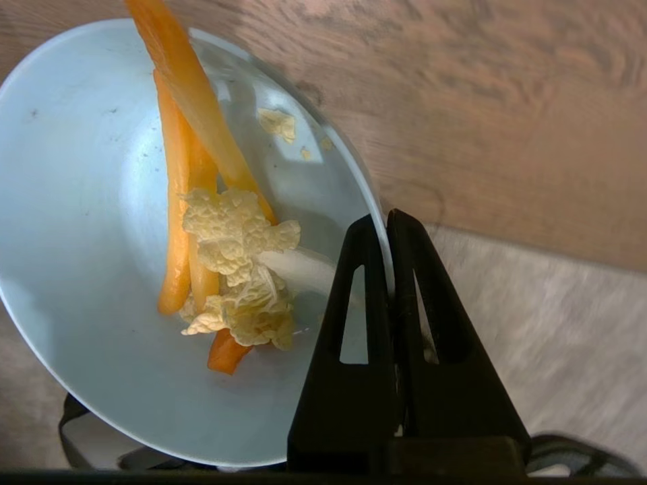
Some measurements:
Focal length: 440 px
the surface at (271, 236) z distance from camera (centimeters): 13
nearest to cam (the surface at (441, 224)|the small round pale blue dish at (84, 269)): small round pale blue dish at (84, 269)
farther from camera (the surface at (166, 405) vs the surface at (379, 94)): surface at (379, 94)
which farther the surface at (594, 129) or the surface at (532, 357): surface at (532, 357)
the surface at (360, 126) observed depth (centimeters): 59
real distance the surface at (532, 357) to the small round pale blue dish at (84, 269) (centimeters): 95
